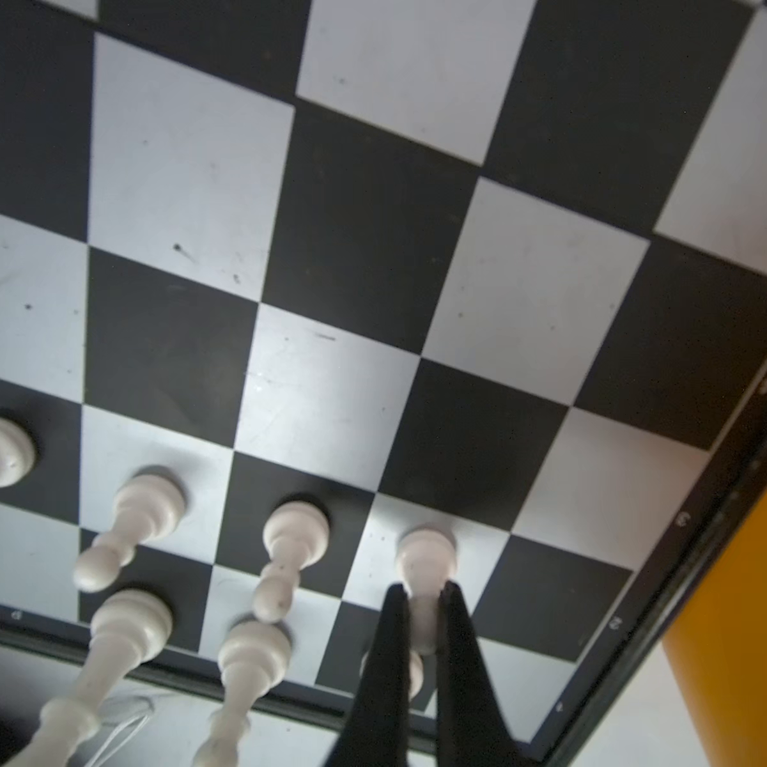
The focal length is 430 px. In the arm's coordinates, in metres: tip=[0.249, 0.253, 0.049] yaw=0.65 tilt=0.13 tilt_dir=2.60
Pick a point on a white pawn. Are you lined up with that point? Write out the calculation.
White pawn: pixel (151, 507)
Where the gripper would land: (415, 567)
Error right in the picture ≈ -0.063 m
Error up in the picture ≈ 0.015 m
Picture right, in the arm's axes = (cos(yaw), sin(yaw)) = (cos(0.65), sin(0.65)) = (0.796, 0.605)
Picture up, in the arm's axes = (-sin(yaw), cos(yaw)) = (-0.605, 0.796)
Move = error right × picture right + error up × picture up = -0.063 × (0.796, 0.605) + 0.015 × (-0.605, 0.796) = (-0.059, -0.026) m
Goal = tip + move = (0.249, 0.253) + (-0.059, -0.026) = (0.190, 0.227) m
Length of the move = √((-0.059)² + (-0.026)²) = 0.064 m
Lined up (within 0.02 m)? 0.064 ≥ 0.02, so no
